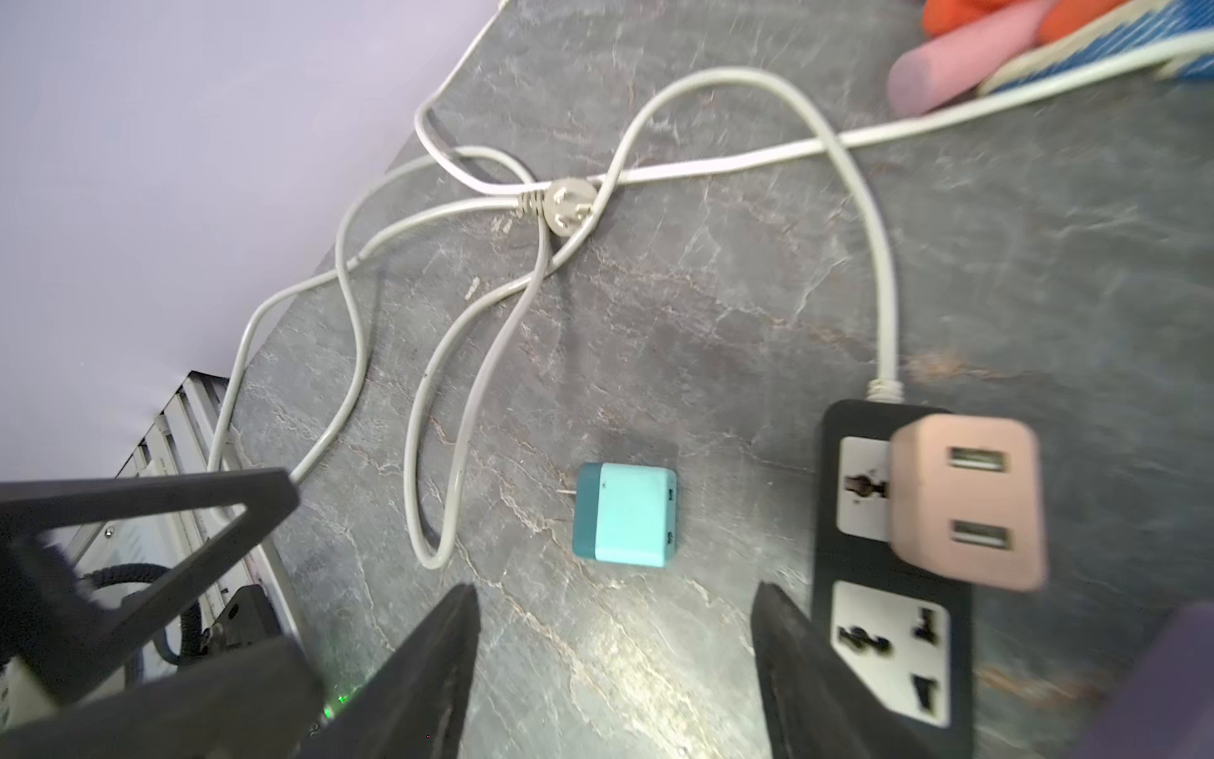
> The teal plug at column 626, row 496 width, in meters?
0.047 meters
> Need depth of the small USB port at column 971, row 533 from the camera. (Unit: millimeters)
112 millimeters
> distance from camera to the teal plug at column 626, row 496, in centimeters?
19.9 centimeters
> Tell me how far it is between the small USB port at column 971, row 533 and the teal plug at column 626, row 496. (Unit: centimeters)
12.4 centimeters
